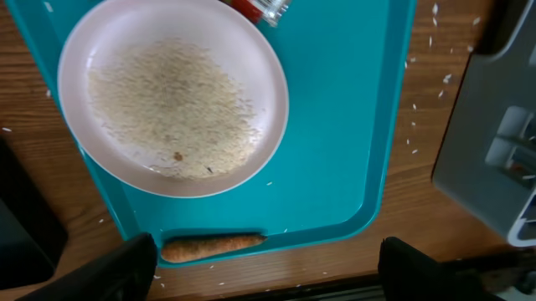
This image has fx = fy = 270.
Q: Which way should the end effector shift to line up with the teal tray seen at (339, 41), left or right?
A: Right
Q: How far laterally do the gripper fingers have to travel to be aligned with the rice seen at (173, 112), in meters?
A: 0.082 m left
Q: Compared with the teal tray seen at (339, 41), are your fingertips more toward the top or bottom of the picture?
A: Bottom
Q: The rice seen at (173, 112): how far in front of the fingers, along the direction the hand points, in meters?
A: 0.156 m
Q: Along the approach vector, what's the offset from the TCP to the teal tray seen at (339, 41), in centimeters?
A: 19.1 cm
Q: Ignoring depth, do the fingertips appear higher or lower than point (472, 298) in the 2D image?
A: Higher
